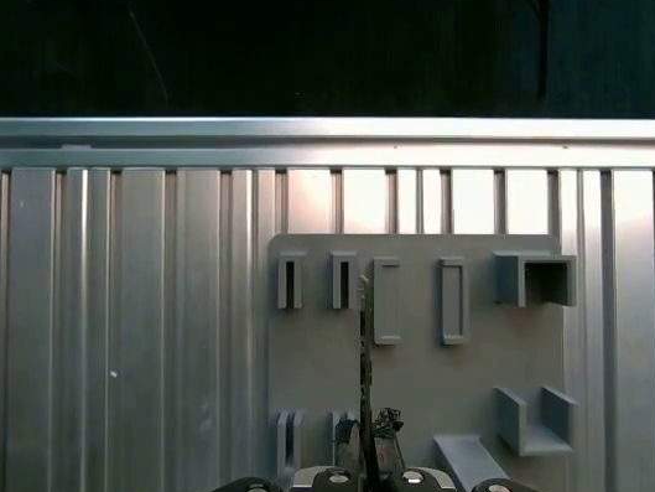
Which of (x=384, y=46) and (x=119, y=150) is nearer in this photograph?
(x=119, y=150)

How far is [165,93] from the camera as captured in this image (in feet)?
3.734

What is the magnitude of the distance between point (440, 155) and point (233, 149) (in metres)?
0.150

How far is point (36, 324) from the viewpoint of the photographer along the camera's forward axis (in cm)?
34.8

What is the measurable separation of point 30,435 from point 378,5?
1116mm

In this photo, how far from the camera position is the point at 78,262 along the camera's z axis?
349mm

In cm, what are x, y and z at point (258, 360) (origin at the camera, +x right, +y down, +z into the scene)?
(-4.9, 8.0, 34.9)

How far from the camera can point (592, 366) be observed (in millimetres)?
350

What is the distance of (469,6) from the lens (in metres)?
1.150

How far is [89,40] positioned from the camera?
114.5cm

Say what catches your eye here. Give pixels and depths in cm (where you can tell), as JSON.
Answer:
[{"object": "grey holder plate", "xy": [433, 384], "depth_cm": 34.4}, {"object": "ram", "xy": [365, 347]}]

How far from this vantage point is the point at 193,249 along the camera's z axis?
35.2cm

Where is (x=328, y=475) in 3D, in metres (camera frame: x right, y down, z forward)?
(0.000, 0.055, 0.119)

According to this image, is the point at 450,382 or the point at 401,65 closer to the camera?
the point at 450,382

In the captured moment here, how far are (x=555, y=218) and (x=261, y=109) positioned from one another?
35.19 inches

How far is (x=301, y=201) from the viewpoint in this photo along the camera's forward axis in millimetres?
353

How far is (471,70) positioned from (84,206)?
1018mm
